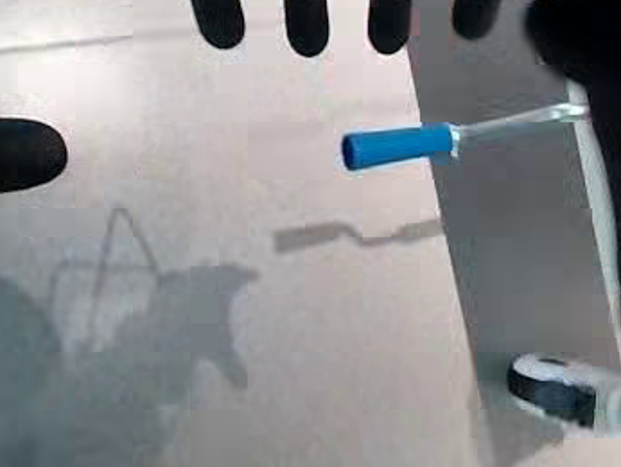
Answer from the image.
From the viewpoint of this photo, the spot at pixel 94,388 is 22.9 inches away.
The 3D distance between the spot at pixel 174,333 and the spot at pixel 94,388 comes to 3.5 inches.
The actual distance between the spot at pixel 257,279 and the spot at pixel 406,358 is close to 8.3 inches.
The distance from the camera to the spot at pixel 537,405 is 25.7 inches.
